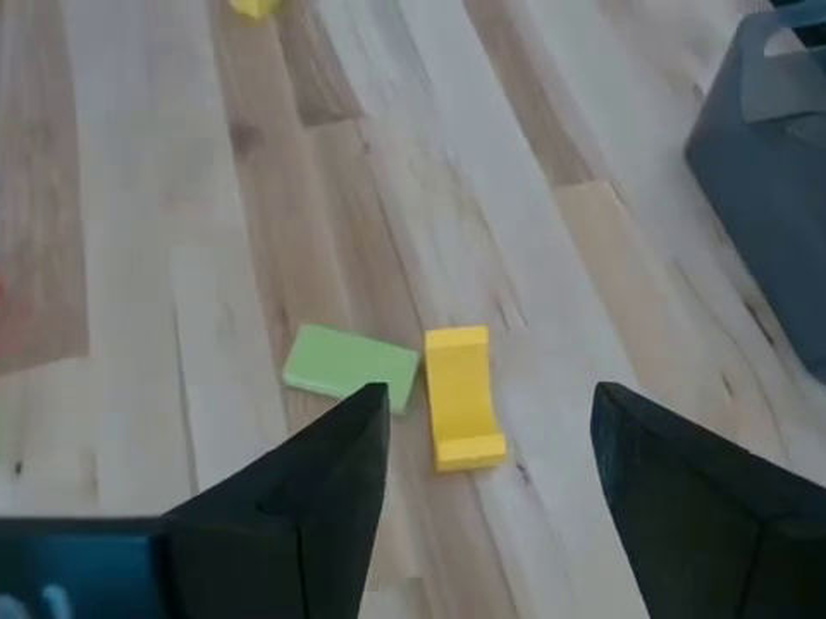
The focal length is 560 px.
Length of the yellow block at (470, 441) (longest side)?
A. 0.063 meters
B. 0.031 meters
A.
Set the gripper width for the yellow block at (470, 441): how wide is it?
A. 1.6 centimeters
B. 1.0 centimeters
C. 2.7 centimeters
C.
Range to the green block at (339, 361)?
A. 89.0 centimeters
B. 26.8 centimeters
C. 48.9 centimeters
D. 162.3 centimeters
B.
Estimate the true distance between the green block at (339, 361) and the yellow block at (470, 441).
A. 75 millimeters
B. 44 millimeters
A.
